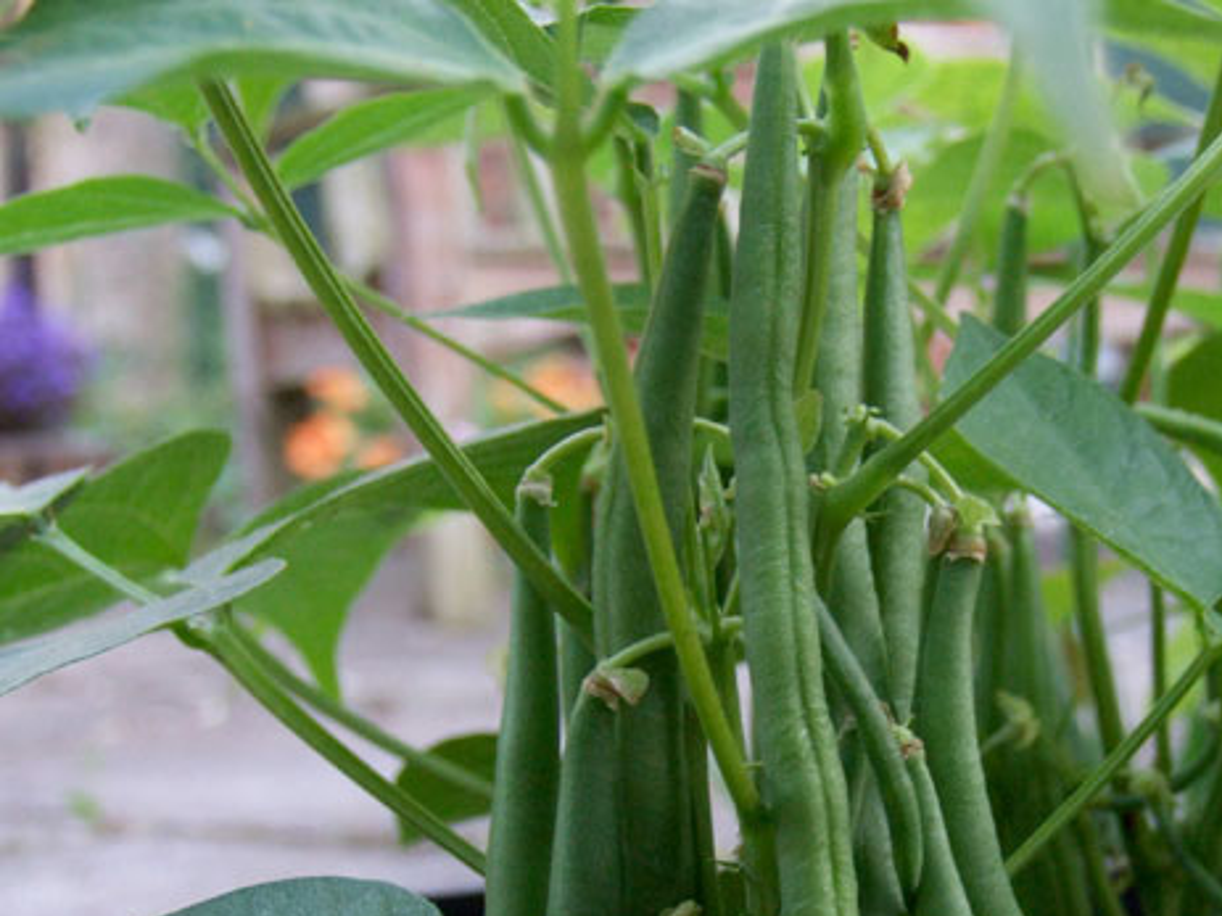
sensor-to-green bean pod at (787,589) distance - 36.8 cm
distance from camera to the bean plant stem at (634,434) - 33.0 cm
camera depth of the spot at (621,743) - 40.0 cm
closer to camera (the spot at (787,560) vs the spot at (328,11)) - the spot at (328,11)
straight-line distance the bean plant stem at (634,434) to the green bean pod at (787,589) - 4.5 cm
d(the spot at (328,11), the spot at (621,743)) - 13.4 cm
distance from the spot at (347,19) to the spot at (787,560) - 10.3 cm
the spot at (347,19) depth estimate - 29.2 cm
